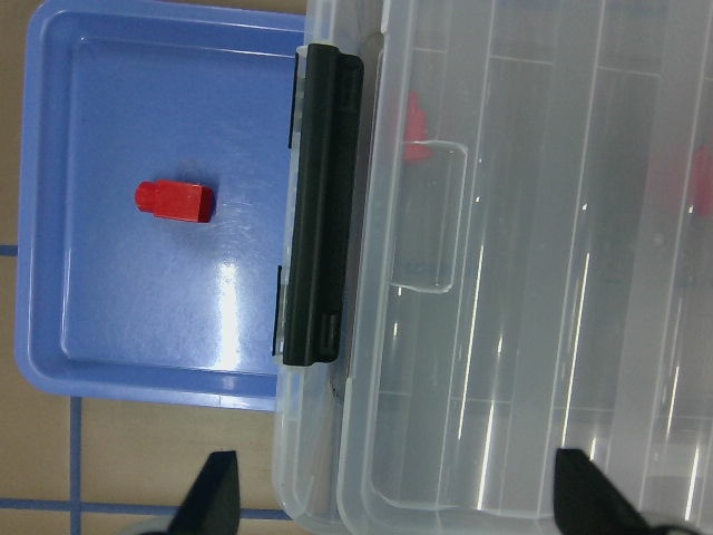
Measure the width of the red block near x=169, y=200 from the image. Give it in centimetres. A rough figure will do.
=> Maybe 3 cm.
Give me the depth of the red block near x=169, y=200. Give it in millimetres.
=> I'd say 427 mm.
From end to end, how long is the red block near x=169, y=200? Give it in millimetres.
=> Maybe 63 mm.
